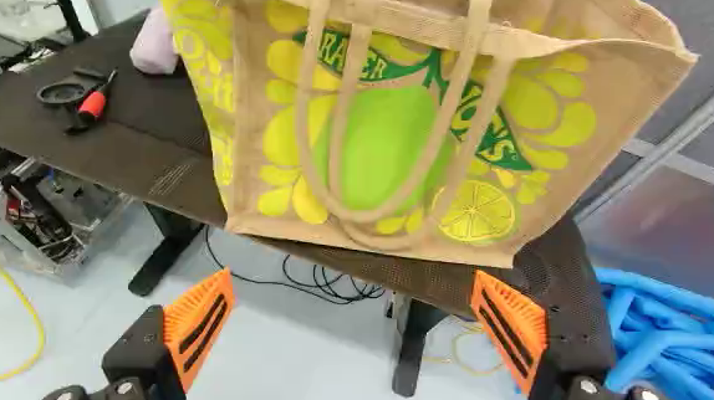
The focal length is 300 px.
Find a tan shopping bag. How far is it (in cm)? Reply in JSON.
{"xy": [386, 137], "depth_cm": 38.5}
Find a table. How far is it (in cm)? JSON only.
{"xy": [132, 137], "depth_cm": 50.2}
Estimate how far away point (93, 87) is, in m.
0.531
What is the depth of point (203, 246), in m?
1.106
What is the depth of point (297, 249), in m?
0.438
